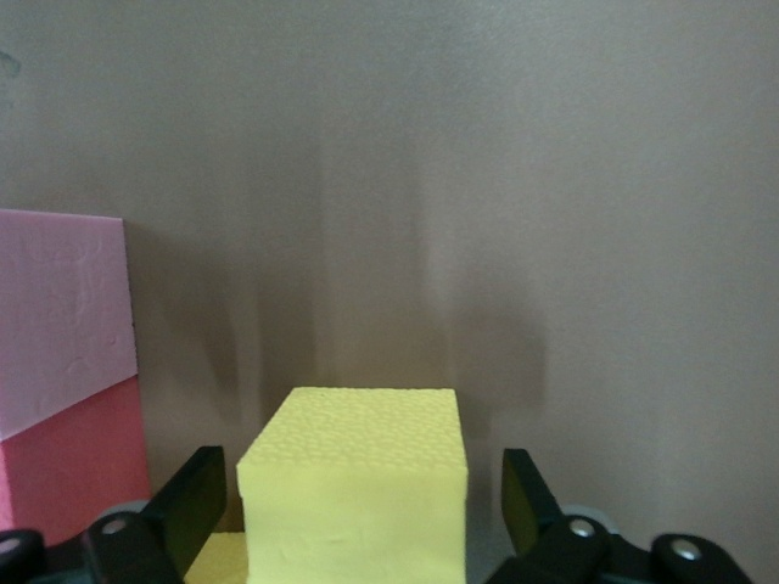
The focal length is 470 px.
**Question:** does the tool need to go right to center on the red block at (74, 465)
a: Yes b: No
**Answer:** b

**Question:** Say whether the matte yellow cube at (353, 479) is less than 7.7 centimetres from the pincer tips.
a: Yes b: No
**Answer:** a

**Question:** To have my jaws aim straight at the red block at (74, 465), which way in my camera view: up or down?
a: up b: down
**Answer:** a

